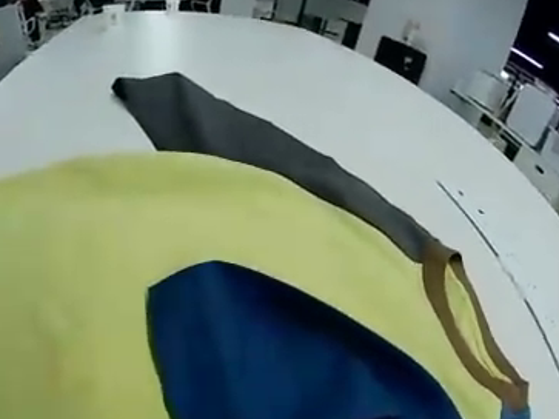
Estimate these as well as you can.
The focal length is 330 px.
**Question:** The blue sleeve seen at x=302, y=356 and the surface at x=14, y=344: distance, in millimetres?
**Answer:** 137

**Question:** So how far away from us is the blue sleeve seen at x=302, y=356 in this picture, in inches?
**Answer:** 5.4

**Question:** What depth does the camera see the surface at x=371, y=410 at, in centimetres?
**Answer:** 12.2

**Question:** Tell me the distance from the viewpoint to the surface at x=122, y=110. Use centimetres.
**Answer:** 31.1

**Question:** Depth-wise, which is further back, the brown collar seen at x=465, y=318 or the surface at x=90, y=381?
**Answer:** brown collar seen at x=465, y=318

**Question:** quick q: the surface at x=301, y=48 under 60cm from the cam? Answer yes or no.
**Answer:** No

